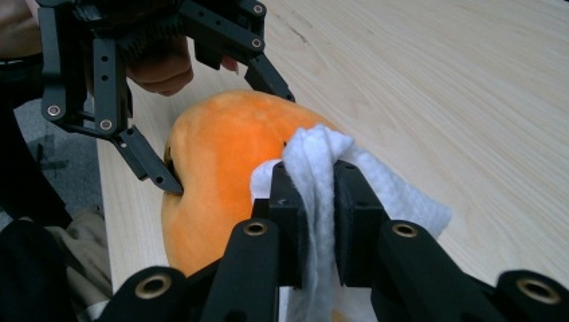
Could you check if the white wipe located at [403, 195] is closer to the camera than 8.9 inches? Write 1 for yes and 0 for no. 1
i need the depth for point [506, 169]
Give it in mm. 232
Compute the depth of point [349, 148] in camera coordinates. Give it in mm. 109
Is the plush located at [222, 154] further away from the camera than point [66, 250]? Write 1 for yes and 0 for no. 0
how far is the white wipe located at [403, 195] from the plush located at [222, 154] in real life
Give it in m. 0.068
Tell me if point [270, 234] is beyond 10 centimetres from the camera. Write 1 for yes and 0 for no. 0
